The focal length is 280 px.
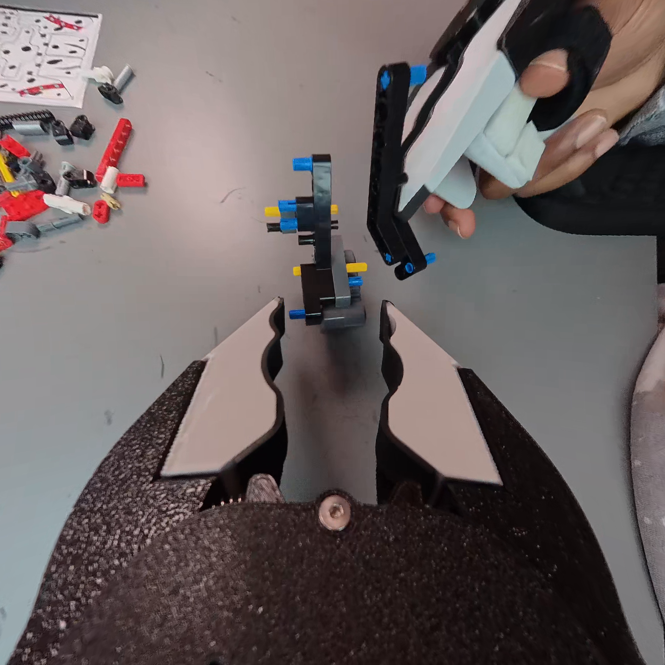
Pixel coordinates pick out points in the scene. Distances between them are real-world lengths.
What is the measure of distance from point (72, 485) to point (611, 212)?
14.92 inches

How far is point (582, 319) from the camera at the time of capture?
19.7 cm

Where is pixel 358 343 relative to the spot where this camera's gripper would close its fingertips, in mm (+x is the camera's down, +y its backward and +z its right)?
(22, -24, 17)

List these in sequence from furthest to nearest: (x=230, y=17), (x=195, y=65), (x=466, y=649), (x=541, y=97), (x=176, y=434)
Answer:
1. (x=230, y=17)
2. (x=195, y=65)
3. (x=541, y=97)
4. (x=176, y=434)
5. (x=466, y=649)

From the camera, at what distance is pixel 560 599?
45 mm

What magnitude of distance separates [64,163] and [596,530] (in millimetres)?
395

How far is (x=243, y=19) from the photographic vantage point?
9.94 inches

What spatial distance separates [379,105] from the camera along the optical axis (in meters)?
0.09

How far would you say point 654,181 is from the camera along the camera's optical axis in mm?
215

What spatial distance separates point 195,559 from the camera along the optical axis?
0.149 feet

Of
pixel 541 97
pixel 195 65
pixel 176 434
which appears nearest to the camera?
pixel 176 434

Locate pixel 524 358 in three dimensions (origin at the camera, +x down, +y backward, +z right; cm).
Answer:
(1.7, -18.4, 12.7)

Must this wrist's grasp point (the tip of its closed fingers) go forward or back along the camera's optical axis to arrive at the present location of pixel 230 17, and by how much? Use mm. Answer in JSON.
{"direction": "forward", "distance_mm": 98}

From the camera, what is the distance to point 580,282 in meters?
0.21

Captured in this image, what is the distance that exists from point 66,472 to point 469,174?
271 mm

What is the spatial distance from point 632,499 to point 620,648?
7.49 inches

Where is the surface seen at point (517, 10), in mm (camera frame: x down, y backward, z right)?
(-119, -103, 68)

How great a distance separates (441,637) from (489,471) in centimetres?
3.3

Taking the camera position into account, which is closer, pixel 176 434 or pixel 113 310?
pixel 176 434

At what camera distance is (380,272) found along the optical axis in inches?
7.58

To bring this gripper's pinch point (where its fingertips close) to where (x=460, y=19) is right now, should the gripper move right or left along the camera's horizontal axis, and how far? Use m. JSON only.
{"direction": "right", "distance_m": 0.070}

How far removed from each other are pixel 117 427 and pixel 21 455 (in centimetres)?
4.5

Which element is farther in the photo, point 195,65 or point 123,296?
point 195,65

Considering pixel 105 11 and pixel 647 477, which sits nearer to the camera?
pixel 647 477

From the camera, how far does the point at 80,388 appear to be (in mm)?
153

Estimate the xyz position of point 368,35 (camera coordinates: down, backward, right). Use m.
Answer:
(-0.280, -0.264, 0.034)

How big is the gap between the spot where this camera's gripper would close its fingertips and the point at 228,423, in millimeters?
92
